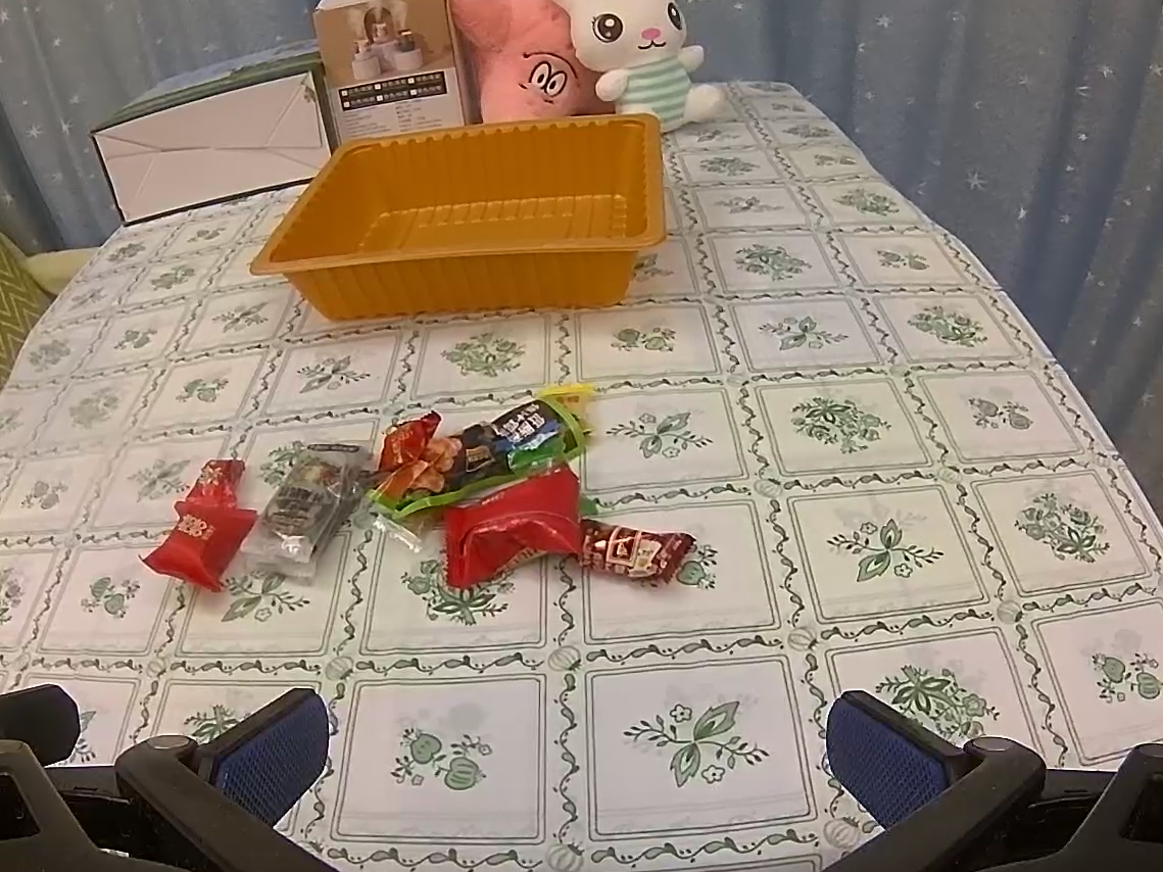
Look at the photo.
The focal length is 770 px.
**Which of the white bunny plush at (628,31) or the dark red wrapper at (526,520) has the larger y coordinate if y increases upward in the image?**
the white bunny plush

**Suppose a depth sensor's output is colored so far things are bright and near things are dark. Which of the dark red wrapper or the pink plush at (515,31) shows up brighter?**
the pink plush

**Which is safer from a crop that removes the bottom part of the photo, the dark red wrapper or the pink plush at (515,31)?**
the pink plush

